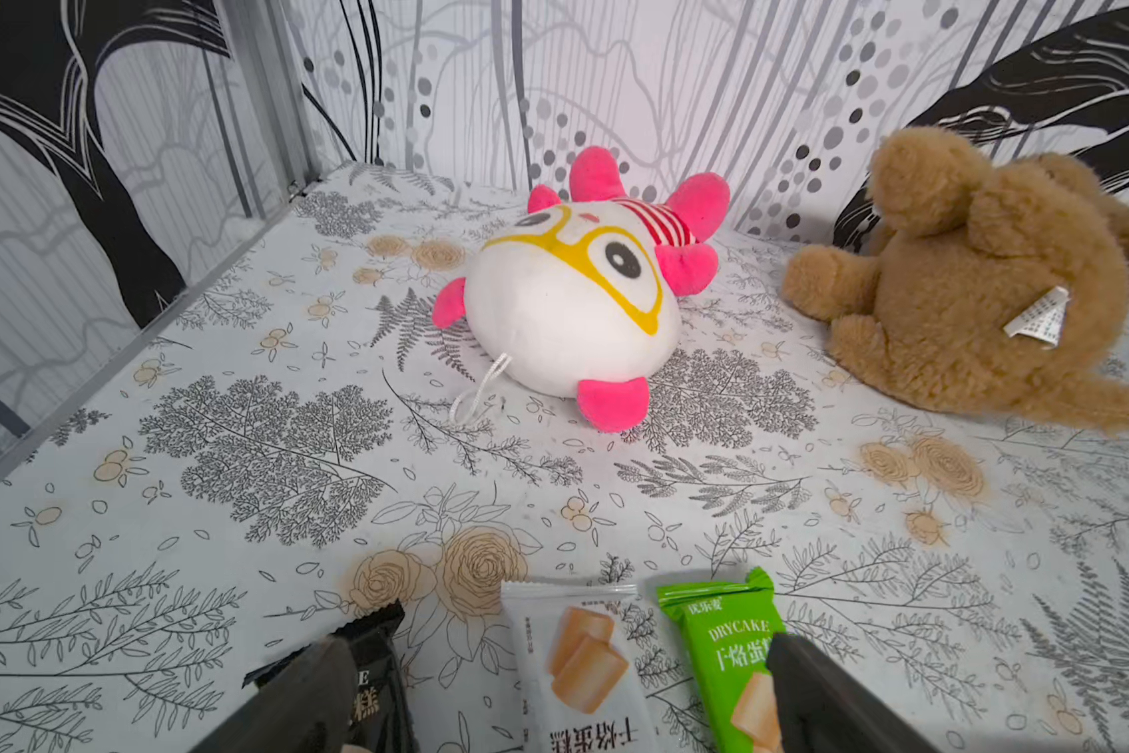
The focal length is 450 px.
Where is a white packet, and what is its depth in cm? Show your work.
Position in the image: (590, 744)
Edges: (523, 699), (639, 684)
Span in pixels = √((639 − 523)² + (699 − 684)²) = 117 px
Actual span ≈ 4.4 cm
Depth = focal length × actual span / span in pixels = 450 × 4.4 / 117 = 16.9 cm
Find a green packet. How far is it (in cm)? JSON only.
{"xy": [727, 620], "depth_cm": 18.8}
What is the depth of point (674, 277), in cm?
27.7
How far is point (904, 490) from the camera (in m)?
0.26
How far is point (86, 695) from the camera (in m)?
0.16
